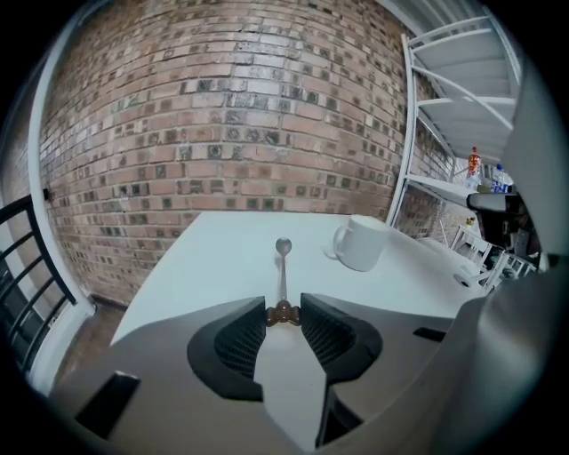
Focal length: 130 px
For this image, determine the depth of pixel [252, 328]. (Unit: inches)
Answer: 3.3 inches
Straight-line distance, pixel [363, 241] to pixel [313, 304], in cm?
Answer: 17.4 centimetres
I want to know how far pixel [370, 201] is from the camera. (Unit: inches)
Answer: 24.7 inches
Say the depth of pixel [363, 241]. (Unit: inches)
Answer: 8.5 inches
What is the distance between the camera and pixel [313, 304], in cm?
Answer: 9.1 centimetres
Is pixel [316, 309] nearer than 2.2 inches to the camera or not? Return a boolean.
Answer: false
